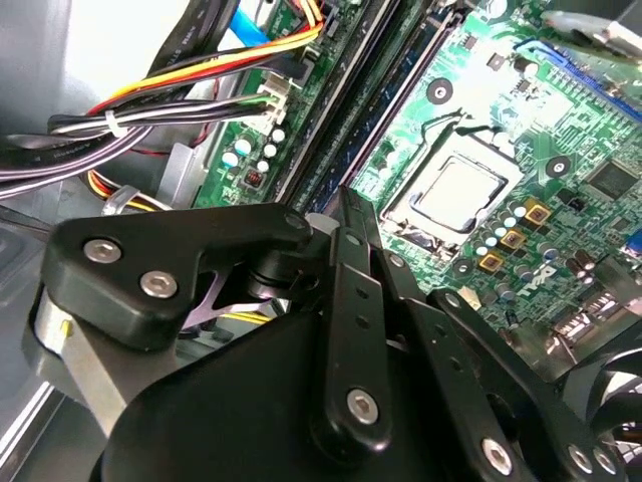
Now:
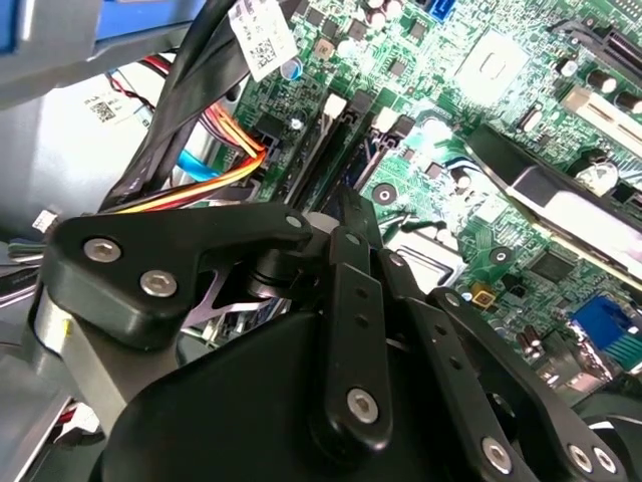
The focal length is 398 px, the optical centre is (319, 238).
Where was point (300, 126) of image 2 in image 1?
[358, 2]
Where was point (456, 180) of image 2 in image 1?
[521, 71]
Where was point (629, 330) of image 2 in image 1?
out of view
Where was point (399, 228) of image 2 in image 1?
[454, 130]
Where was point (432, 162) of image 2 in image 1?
[495, 52]
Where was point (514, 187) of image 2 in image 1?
[620, 21]
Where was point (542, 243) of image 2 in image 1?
[605, 152]
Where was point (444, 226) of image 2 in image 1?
[501, 130]
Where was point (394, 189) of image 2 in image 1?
[451, 85]
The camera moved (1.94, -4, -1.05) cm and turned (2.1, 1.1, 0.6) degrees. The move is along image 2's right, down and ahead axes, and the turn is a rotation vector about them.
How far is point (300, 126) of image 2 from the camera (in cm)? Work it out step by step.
In image 1: (358, 2)
Lens distortion: small
With the camera's turn undone = (358, 2) rotated by (-2.1, -1.1, -0.6) degrees = (347, 21)
Disparity in y = 21 - 126 = -105 px
Pixels from centre = 21 - 238 = -217 px
Depth = (focal length * move down - pixels from centre * move ahead) / disparity = (398 * (-4) - (-217) * (-1.05)) / (-105) = (-1592 - 227.85) / (-105) = -1819.85 / (-105) = 17.3 cm
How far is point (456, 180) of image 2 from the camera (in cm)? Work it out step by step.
In image 1: (521, 71)
Lens distortion: small
With the camera's turn undone = (521, 71) rotated by (-2.1, -1.1, -0.6) degrees = (507, 87)
Disparity in y = 87 - 180 = -93 px
Pixels from centre = 87 - 238 = -151 px
Depth = (focal length * move down - pixels from centre * move ahead) / disparity = (398 * (-4) - (-151) * (-1.05)) / (-93) = (-1592 - 158.55) / (-93) = -1750.55 / (-93) = 18.8 cm
